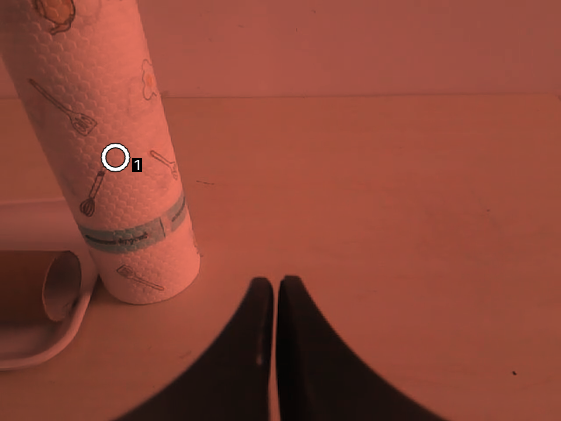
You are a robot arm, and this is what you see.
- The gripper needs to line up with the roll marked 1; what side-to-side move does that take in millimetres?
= 99 left
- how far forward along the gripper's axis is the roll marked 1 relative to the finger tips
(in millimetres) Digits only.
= 159
